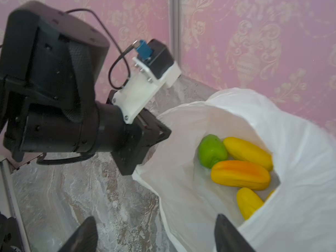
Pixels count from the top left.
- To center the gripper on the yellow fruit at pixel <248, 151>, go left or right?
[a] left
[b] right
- [b]
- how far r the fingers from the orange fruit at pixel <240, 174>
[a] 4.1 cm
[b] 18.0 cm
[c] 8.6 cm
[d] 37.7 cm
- [d]
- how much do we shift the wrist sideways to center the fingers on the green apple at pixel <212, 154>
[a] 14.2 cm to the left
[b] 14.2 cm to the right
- [b]
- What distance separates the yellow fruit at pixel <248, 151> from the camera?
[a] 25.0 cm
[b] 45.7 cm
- [b]
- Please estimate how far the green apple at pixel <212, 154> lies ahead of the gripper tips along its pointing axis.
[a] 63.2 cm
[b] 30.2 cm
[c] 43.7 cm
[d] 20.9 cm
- [b]
